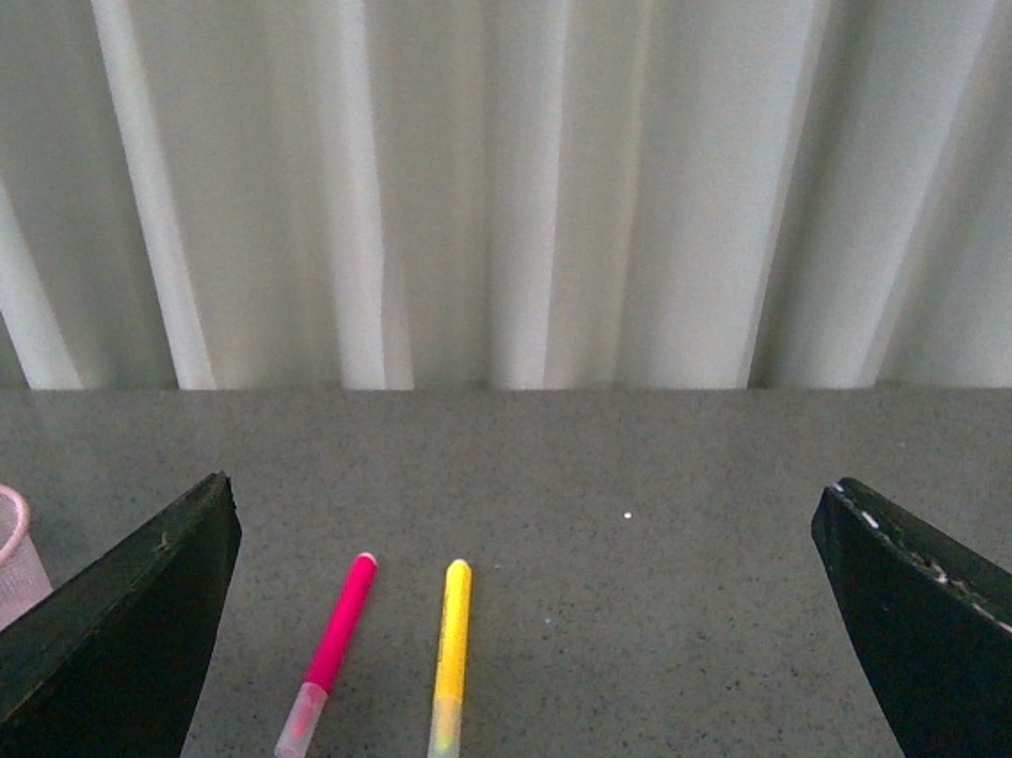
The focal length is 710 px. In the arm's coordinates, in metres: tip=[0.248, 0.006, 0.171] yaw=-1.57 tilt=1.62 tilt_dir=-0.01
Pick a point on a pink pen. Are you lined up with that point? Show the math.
Pink pen: pixel (310, 687)
Where the gripper would land if it went straight down: below the picture
Gap right in the picture ≈ -0.092 m
Gap up in the picture ≈ 0.168 m
Picture right, in the arm's axes = (cos(yaw), sin(yaw)) = (cos(-1.57), sin(-1.57)) = (0.001, -1.000)
Picture up, in the arm's axes = (-sin(yaw), cos(yaw)) = (1.000, 0.001)
Move = gap right × picture right + gap up × picture up = -0.092 × (0.001, -1.000) + 0.168 × (1.000, 0.001) = (0.168, 0.092) m
New position = tip + move = (0.248, 0.006) + (0.168, 0.092) = (0.416, 0.098) m
Distance to move = √(0.168² + 0.092²) = 0.192 m
Lined up (within 0.02 m)? 0.192 ≥ 0.02, so no
